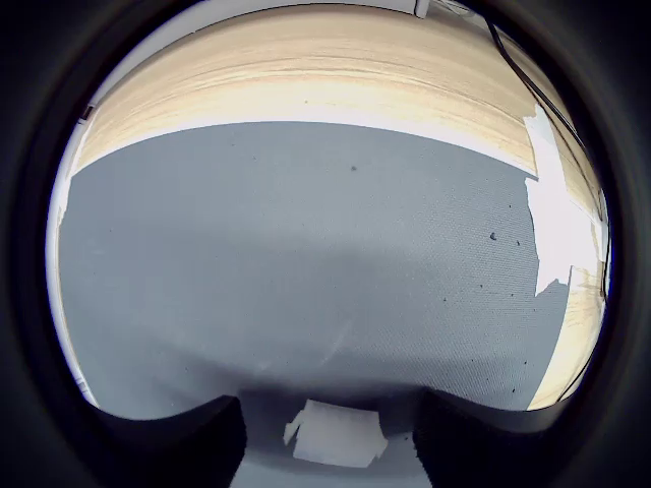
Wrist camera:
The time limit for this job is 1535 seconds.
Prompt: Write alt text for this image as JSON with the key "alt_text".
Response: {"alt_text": "Fisheye view of an almost empty grey surface with a pale wooden border, seen from a gripper camera"}

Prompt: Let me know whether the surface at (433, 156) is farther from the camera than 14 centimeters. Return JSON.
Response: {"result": false}

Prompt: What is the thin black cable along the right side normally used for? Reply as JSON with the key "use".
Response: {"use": "carrying electrical power or signals"}

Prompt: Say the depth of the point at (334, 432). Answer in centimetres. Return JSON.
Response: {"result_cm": 6.1}

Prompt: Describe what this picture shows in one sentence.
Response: A wide-angle view looks onto a mostly bare grey surface with small dark specks, bordered by pale wood grain, with torn white pieces at the right and bottom and dark gripper parts along the lower edge.

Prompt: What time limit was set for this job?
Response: 1535 seconds

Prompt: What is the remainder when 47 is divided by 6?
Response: 5

